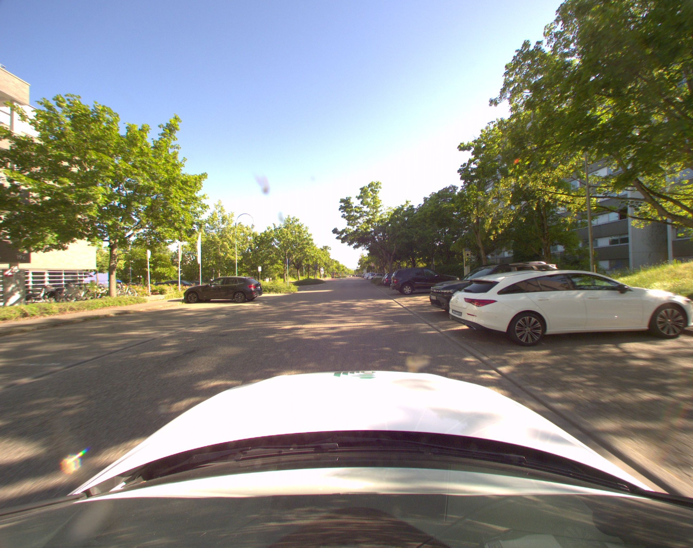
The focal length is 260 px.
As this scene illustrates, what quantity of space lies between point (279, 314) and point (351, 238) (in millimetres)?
24674

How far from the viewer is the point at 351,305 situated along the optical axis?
1246 centimetres

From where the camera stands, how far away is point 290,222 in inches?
1713

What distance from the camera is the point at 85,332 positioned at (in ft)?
24.5

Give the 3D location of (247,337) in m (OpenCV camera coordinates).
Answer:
(-2.57, 1.59, 6.44)

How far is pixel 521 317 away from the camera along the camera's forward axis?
5.07 m

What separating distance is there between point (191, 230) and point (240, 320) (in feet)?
33.5

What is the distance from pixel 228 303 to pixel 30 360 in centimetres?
942

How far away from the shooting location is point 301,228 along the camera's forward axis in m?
43.0

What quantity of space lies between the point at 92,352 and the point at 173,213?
8591 millimetres

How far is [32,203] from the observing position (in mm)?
10739

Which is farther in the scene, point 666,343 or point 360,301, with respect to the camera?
point 360,301

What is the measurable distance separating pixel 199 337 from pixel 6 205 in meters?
11.1

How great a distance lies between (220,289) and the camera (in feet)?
48.5

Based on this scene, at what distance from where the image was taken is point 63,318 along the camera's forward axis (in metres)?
9.24

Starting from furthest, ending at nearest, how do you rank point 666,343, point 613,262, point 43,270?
point 613,262, point 43,270, point 666,343

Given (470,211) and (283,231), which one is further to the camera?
(283,231)

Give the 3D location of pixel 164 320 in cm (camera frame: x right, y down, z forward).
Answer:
(-662, 169, 920)

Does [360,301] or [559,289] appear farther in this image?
[360,301]

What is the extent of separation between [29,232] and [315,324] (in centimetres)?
1230

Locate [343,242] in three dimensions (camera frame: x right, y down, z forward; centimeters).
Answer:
(-99, -370, 3277)

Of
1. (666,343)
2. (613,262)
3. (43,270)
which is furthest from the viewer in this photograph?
(613,262)

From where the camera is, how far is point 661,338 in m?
4.93
